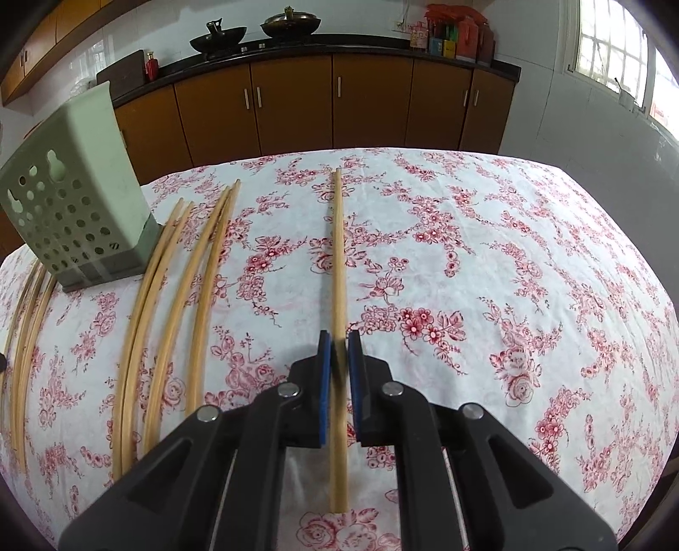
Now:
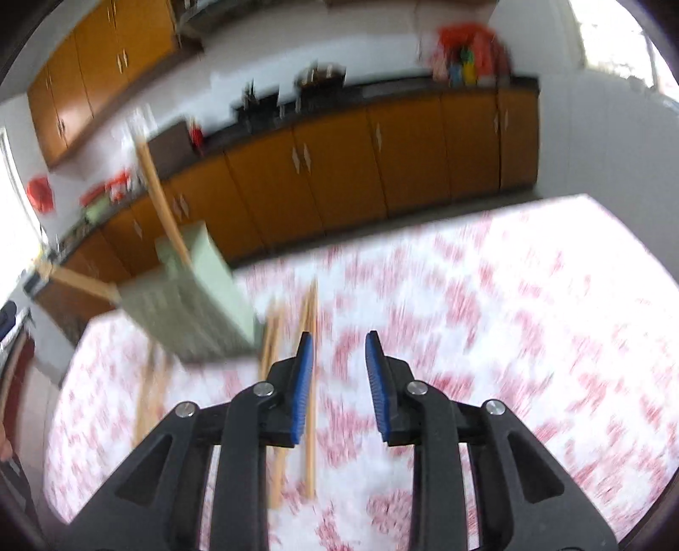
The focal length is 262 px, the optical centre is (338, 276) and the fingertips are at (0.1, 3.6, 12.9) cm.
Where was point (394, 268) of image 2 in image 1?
[343, 176]
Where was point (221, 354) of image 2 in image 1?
[104, 275]
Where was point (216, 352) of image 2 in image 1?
[100, 274]
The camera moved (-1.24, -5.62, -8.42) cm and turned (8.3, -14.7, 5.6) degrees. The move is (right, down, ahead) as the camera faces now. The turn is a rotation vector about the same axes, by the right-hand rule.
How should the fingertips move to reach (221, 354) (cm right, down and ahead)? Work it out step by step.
In image 1: (104, 275)
Lens distortion: too large to triangulate
Estimated depth ≈ 26.4 cm
Right of the camera ≈ -13.2 cm
Down from the camera ≈ 8.8 cm
From the fingertips = (right, down, depth) - fingertips = (-13.2, 8.8, 26.4) - (0.1, 3.6, 12.9) = (-13.3, 5.2, 13.5) cm
If I closed now, would that point be between the fingertips? no
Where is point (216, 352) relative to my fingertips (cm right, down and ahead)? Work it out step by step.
In image 1: (100, 274)
Lens distortion: too large to triangulate
Estimated depth ≈ 26.1 cm
Right of the camera ≈ -13.6 cm
Down from the camera ≈ 8.5 cm
From the fingertips = (right, down, depth) - fingertips = (-13.6, 8.5, 26.1) - (0.1, 3.6, 12.9) = (-13.7, 4.9, 13.2) cm
If I closed now, would that point be between the fingertips? no
